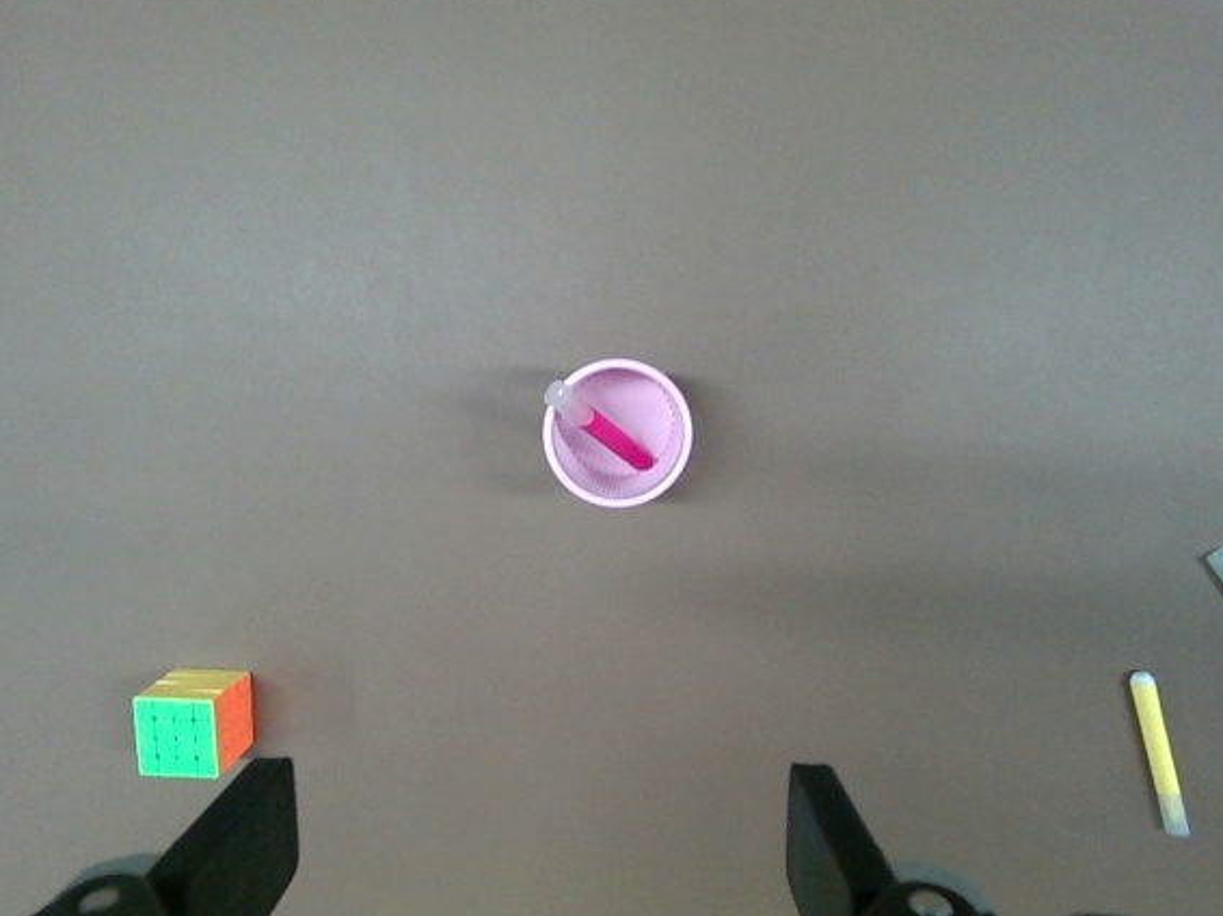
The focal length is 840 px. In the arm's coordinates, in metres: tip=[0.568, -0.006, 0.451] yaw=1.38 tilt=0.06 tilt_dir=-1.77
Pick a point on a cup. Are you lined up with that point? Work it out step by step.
Cup: pixel (569, 474)
Going straight down, the gripper lands at: (617, 528)
Error right in the picture ≈ -0.026 m
Error up in the picture ≈ 0.045 m
Picture right, in the arm's axes = (cos(yaw), sin(yaw)) = (cos(1.38), sin(1.38)) = (0.190, 0.982)
Picture up, in the arm's axes = (-sin(yaw), cos(yaw)) = (-0.982, 0.190)
Move = error right × picture right + error up × picture up = -0.026 × (0.190, 0.982) + 0.045 × (-0.982, 0.190) = (-0.049, -0.017) m
Goal = tip + move = (0.568, -0.006) + (-0.049, -0.017) = (0.519, -0.023) m
Length of the move = √((-0.049)² + (-0.017)²) = 0.052 m
Lined up (within 0.02 m)? 0.052 ≥ 0.02, so no
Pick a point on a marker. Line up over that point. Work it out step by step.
Marker: pixel (621, 437)
Going straight down, the gripper lands at: (617, 528)
Error right in the picture ≈ 0.005 m
Error up in the picture ≈ 0.067 m
Picture right, in the arm's axes = (cos(yaw), sin(yaw)) = (cos(1.38), sin(1.38)) = (0.190, 0.982)
Picture up, in the arm's axes = (-sin(yaw), cos(yaw)) = (-0.982, 0.190)
Move = error right × picture right + error up × picture up = 0.005 × (0.190, 0.982) + 0.067 × (-0.982, 0.190) = (-0.065, 0.018) m
Goal = tip + move = (0.568, -0.006) + (-0.065, 0.018) = (0.503, 0.012) m
Length of the move = √((-0.065)² + 0.018²) = 0.067 m
Already lined up (within 0.02 m)? 0.067 ≥ 0.02, so no
